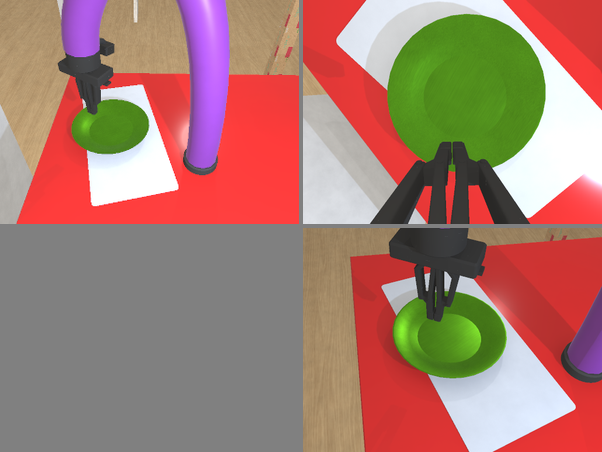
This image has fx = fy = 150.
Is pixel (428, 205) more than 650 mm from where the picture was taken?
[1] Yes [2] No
2
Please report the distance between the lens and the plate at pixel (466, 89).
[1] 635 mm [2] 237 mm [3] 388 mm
2
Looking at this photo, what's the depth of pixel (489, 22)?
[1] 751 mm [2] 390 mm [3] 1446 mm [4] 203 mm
4
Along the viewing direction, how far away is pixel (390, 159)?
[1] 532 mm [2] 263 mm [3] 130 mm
2
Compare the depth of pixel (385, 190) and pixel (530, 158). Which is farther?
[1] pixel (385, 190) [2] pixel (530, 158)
1
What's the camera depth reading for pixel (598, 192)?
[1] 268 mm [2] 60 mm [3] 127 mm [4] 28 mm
1
